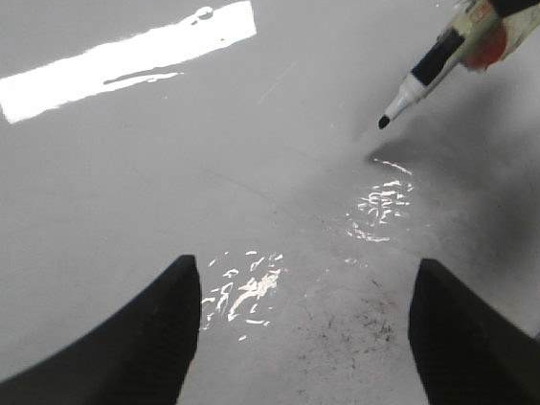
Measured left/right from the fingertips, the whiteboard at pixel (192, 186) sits 51 millimetres to the left.
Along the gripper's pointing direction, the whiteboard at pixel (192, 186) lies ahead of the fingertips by 105 millimetres.
